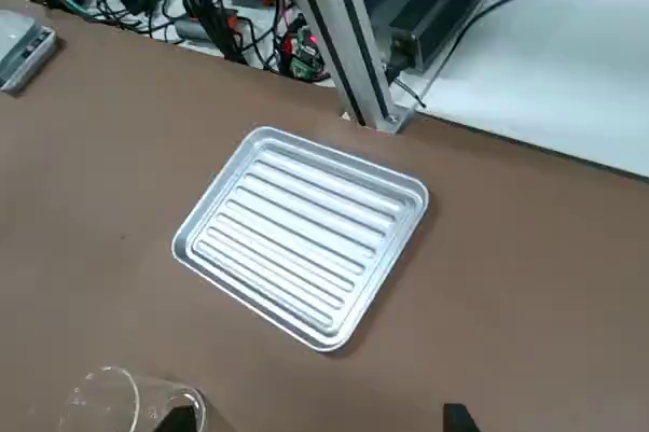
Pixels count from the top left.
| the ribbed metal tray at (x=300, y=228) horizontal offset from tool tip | Left: 4.4 cm. |
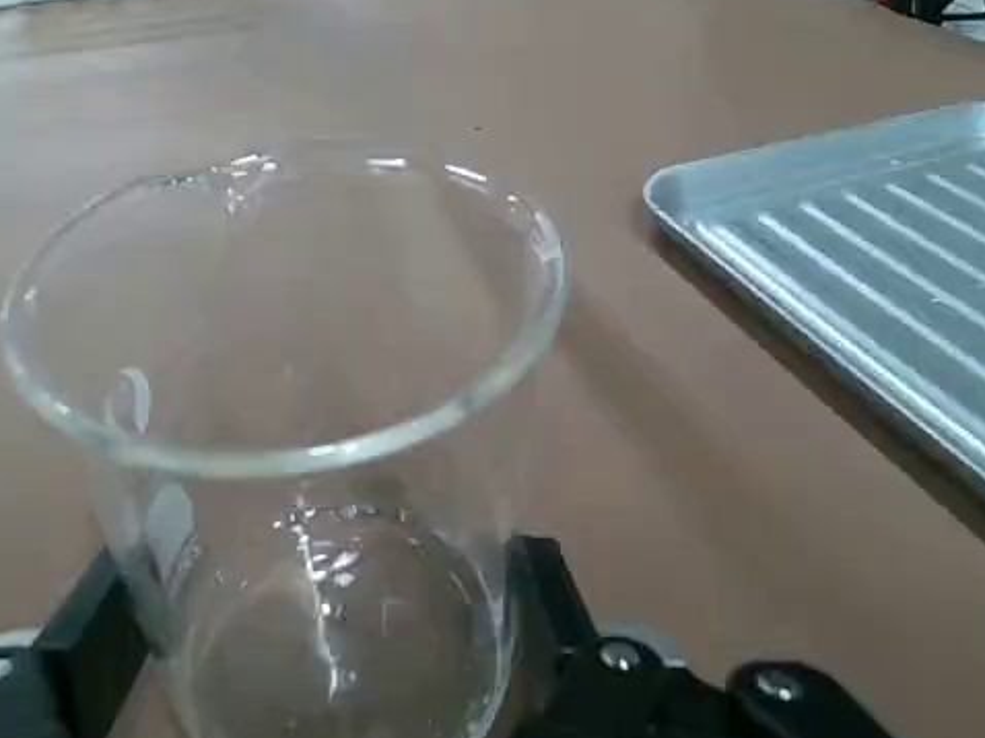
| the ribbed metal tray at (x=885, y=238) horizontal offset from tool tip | Right: 18.6 cm. |
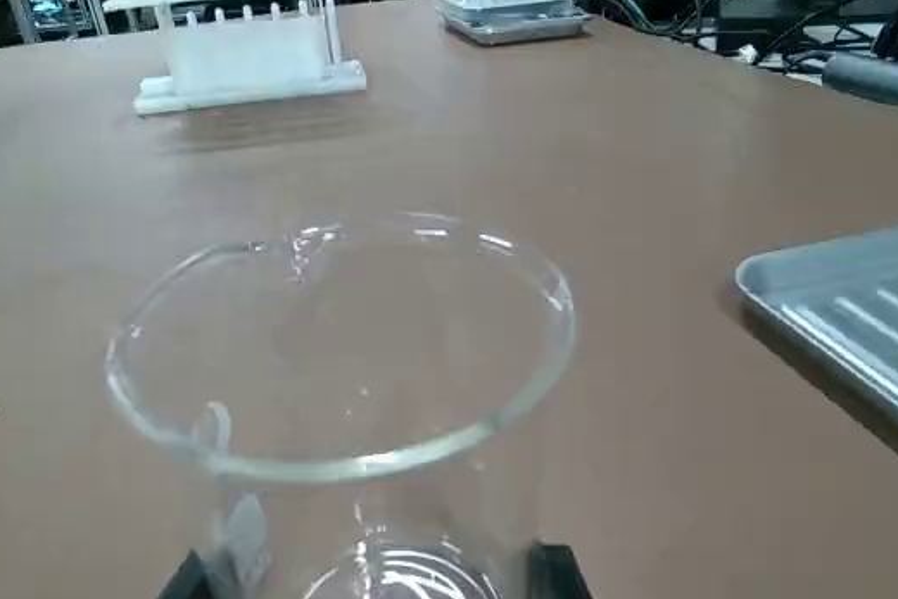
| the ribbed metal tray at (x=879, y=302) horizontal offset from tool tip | Right: 19.9 cm. |
